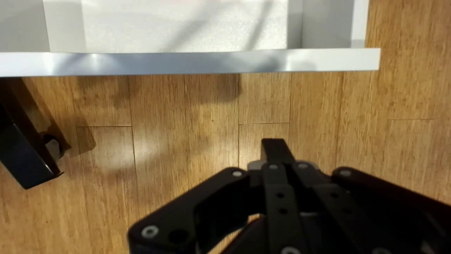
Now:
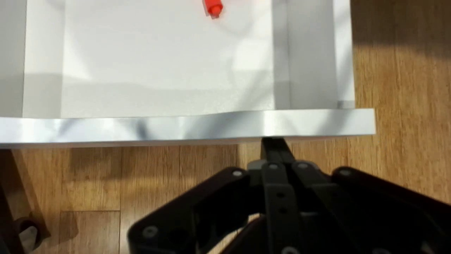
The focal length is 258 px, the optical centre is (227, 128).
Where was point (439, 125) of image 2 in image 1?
[435, 46]
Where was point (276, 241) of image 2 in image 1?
on the gripper
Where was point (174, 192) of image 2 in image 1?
[181, 109]
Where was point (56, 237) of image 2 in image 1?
[76, 148]
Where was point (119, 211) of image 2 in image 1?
[131, 126]
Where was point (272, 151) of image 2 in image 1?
on the gripper
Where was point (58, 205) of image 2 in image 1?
[73, 121]
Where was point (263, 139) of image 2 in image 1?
moved
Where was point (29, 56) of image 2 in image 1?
out of view
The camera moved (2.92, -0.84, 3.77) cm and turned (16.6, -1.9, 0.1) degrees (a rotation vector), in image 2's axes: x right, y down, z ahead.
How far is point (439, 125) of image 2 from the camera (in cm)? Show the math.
In image 1: (435, 46)
Lens distortion: small
Without the rotation = (435, 46) rotated by (-16.6, 1.9, -0.1) degrees = (439, 122)
Disparity in y = 122 − 125 = -3 px, too small to triangulate
Estimated depth ≈ 64.7 cm
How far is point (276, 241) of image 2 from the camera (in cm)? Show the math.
In image 1: it moves with the camera, so can't triangulate
Estimated depth ≈ 7.3 cm
